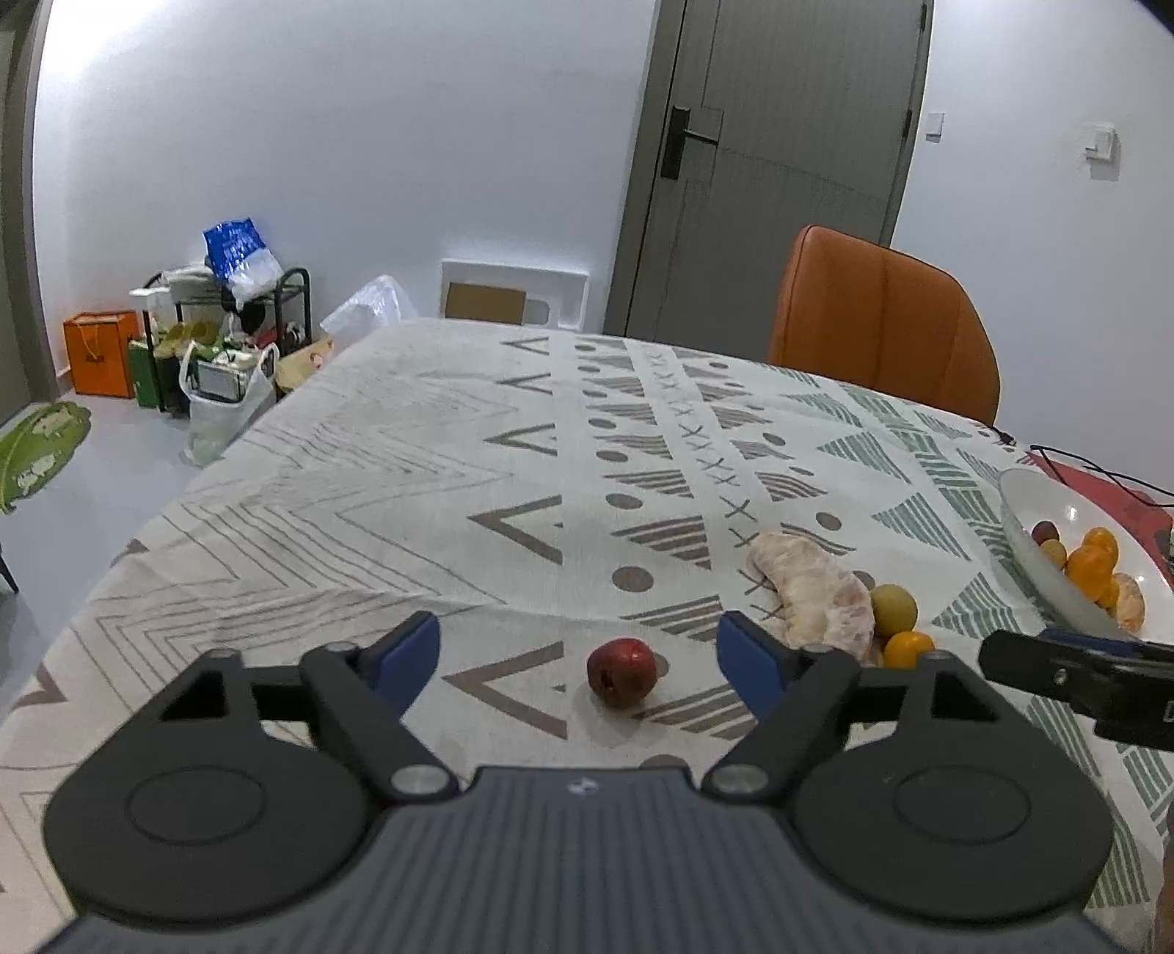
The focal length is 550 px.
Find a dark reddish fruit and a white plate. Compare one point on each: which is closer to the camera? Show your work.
Dark reddish fruit: at (621, 671), depth ~ 17.7 cm
White plate: at (1033, 498), depth ~ 32.5 cm
Compare the depths: 17.7 < 32.5
Closer: dark reddish fruit
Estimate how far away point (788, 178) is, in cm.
138.2
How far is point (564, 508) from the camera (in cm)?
26.1
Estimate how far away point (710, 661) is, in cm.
20.4
